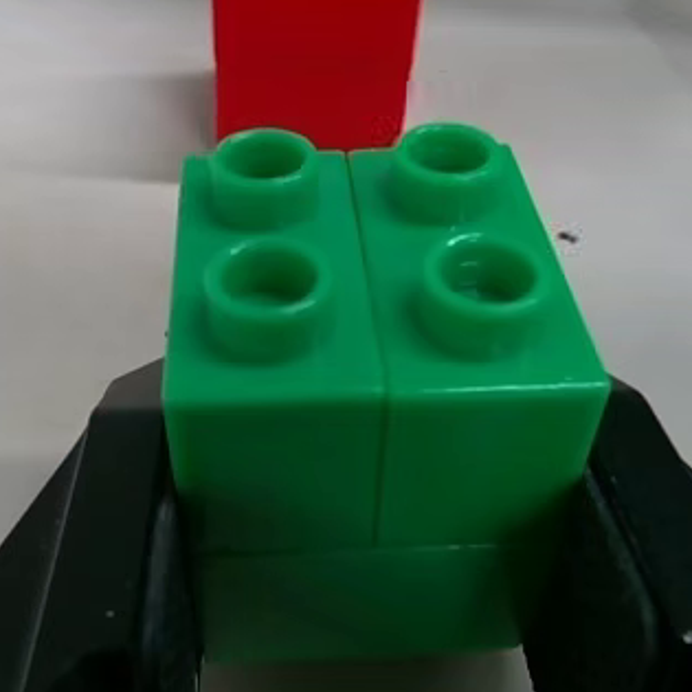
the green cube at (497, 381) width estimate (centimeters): 1.6
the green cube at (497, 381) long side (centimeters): 3.8
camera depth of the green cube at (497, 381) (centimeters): 6.4
